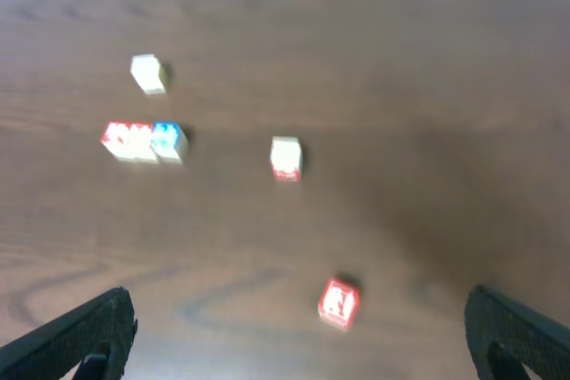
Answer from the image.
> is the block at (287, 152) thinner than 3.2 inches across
Yes.
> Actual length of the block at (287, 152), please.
Around 2.0 inches.
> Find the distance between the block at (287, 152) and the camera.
Around 15.3 inches.
